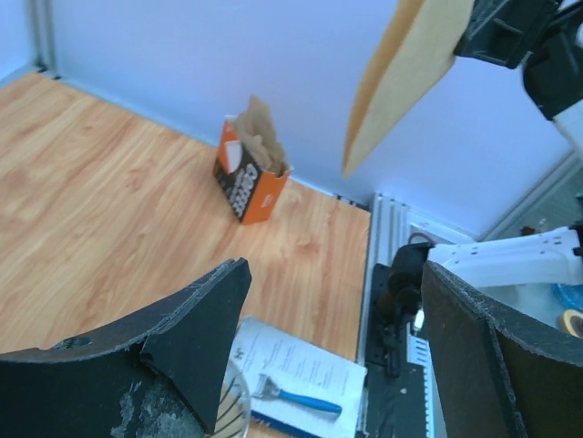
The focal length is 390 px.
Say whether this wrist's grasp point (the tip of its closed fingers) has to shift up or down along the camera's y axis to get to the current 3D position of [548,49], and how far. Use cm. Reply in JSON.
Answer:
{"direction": "up", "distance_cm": 16.9}

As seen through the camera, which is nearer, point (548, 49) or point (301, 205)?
point (548, 49)

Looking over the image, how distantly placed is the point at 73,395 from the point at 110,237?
0.596 metres

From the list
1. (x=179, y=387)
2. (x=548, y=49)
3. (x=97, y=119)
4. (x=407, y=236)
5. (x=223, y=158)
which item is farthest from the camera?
(x=407, y=236)

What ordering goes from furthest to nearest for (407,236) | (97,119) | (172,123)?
(172,123), (407,236), (97,119)

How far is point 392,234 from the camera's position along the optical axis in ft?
2.668

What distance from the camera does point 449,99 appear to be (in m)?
0.715

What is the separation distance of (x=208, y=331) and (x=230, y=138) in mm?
591

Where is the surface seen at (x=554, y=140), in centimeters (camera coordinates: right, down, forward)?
(51.7, -15.4, 72.2)

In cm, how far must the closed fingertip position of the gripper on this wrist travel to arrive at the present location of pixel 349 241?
61.8

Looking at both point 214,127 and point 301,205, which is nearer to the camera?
point 301,205

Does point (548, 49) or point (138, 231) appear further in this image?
point (138, 231)

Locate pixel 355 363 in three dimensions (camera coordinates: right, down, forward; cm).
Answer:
(9.2, 20.6, 55.2)

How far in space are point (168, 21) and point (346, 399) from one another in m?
0.700

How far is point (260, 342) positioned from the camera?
0.531m

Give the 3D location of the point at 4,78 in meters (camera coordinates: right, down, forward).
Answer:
(-0.506, -0.248, 0.753)

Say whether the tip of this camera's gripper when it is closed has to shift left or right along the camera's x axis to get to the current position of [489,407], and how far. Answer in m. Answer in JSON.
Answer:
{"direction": "right", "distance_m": 0.027}

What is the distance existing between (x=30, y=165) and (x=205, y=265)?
0.307m

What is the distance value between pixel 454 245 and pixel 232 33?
1.755ft

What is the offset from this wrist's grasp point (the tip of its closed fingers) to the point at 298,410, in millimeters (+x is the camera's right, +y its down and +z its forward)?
(-6, 219, 340)

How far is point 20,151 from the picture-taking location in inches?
25.86

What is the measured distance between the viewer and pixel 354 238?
76.9cm

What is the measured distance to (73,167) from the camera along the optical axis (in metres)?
0.669

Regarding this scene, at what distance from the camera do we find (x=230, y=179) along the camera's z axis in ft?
2.315

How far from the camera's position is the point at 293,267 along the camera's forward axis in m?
0.674

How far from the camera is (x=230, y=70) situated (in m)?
0.773

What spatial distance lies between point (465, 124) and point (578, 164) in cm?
23.6
